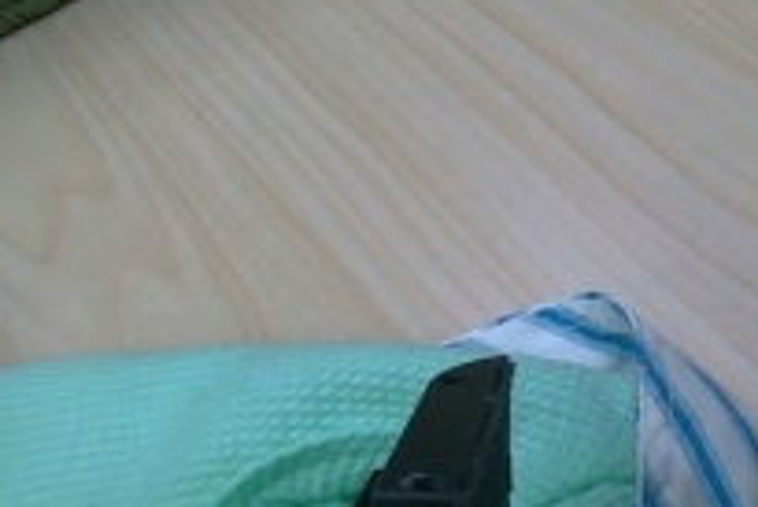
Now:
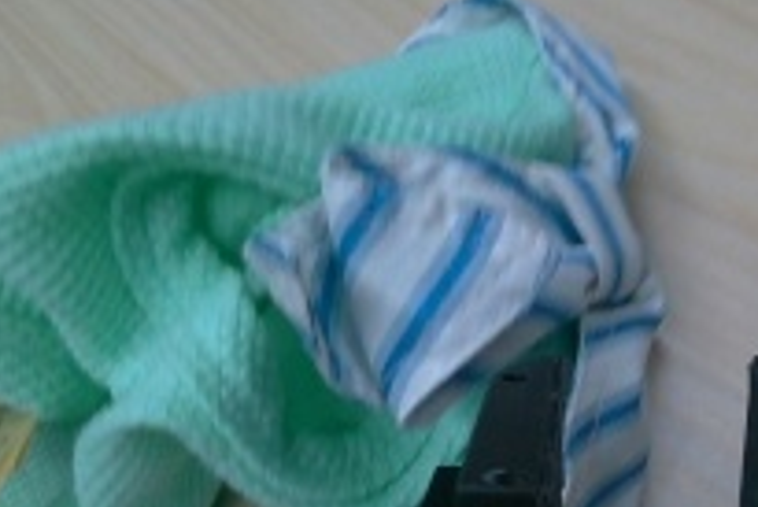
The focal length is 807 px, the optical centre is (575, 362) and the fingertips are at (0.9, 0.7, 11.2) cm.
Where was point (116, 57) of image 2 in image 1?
[260, 203]
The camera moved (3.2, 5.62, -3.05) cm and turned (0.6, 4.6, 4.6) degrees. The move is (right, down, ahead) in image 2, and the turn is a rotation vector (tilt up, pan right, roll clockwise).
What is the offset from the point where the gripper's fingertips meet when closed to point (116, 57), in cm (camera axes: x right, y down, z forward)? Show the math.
In image 1: (260, 203)
Lens distortion: small
Corrected for the turn = (260, 203) rotated by (-0.6, -4.6, -4.6) degrees = (171, 235)
Disparity in y = 235 - 57 = 178 px
Pixels from centre = 235 - 362 = -127 px
Depth = (focal length · move down - pixels from centre · move ahead) / disparity = (807 · 5.62 - (-127) · (-3.05)) / 178 = (4535.34 - 387.35) / 178 = 4147.99 / 178 = 23.3 cm
Right of the camera ≈ -13.4 cm
Down from the camera ≈ -8.9 cm
From the fingertips = (right, down, depth) - fingertips = (-13.4, -8.9, 23.3) - (0.9, 0.7, 11.2) = (-14.3, -9.6, 12.1) cm
Between the fingers? no
